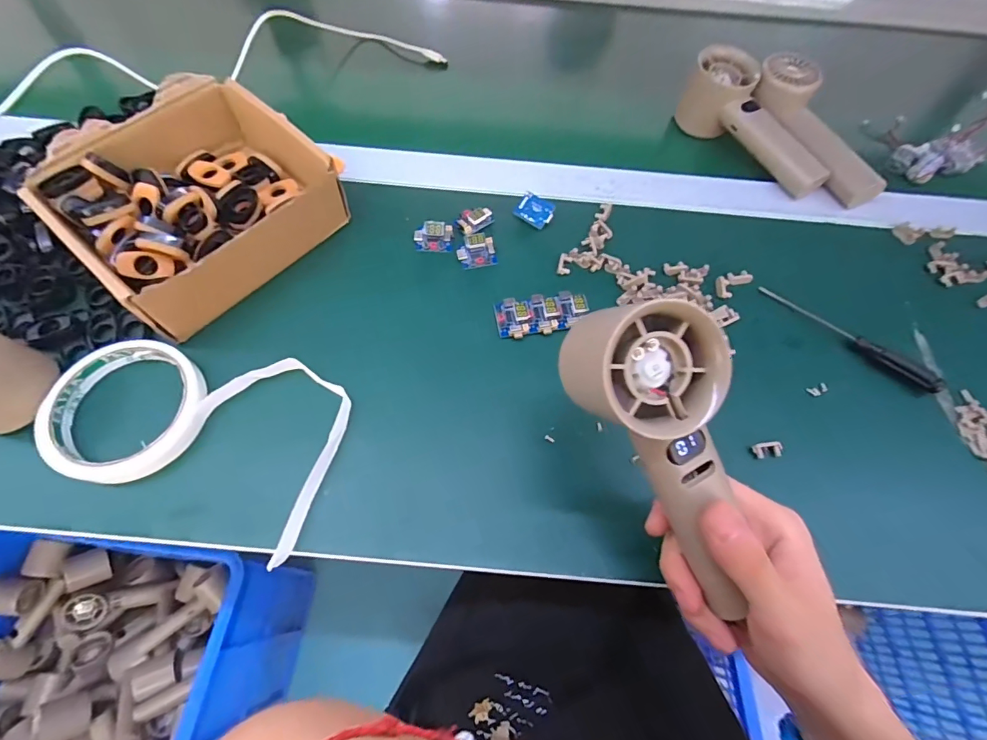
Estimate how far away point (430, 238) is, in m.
0.355
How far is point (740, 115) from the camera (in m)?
0.396
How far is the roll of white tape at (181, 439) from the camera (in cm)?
29.4
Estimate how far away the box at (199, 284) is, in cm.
33.9
